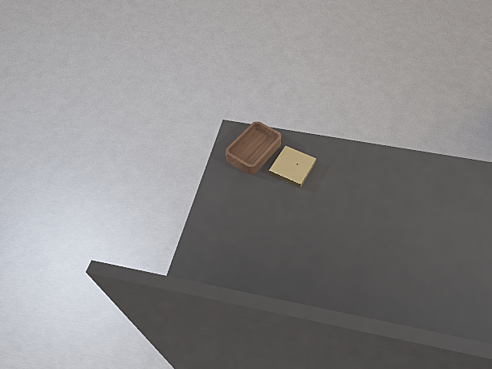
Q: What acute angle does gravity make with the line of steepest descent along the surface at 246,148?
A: approximately 90 deg
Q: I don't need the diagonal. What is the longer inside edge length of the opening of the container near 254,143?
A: approximately 145 mm
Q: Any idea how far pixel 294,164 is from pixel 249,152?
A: approximately 143 mm
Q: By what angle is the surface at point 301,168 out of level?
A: approximately 1 deg
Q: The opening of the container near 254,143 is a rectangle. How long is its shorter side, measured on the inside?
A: approximately 90 mm
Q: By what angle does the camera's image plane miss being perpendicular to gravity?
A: approximately 35 deg
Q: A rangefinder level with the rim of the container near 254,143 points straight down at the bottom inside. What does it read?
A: approximately 30 mm
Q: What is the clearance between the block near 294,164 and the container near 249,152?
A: approximately 20 mm
